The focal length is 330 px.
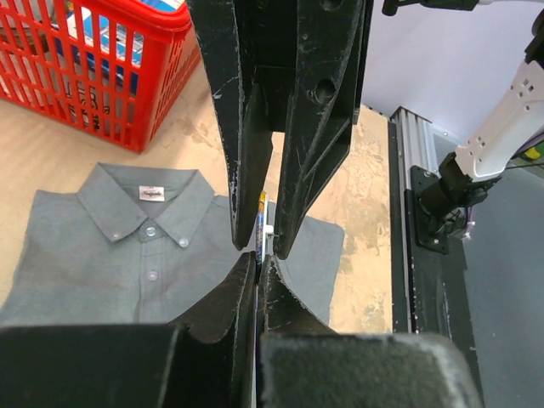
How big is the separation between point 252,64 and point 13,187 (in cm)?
39.2

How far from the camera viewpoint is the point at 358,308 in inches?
19.47

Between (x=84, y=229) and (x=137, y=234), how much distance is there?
2.35 inches

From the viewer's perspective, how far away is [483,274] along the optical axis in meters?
0.628

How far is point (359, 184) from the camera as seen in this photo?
63.6 cm

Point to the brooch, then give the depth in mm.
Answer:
[260, 223], 145 mm

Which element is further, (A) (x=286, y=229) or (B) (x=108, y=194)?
(B) (x=108, y=194)

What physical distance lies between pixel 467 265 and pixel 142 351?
706mm

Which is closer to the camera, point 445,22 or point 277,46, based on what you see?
point 277,46

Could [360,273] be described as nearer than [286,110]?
No

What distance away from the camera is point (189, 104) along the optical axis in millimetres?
568

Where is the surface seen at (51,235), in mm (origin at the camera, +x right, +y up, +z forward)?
(-262, -34, 380)

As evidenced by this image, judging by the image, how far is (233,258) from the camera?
1.434 feet

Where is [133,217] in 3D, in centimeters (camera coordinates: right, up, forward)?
(-17.9, -1.3, 41.0)

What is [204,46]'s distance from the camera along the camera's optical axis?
138mm

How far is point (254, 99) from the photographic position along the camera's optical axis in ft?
0.521

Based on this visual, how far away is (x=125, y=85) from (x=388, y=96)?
0.641 metres

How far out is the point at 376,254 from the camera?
1.851 feet
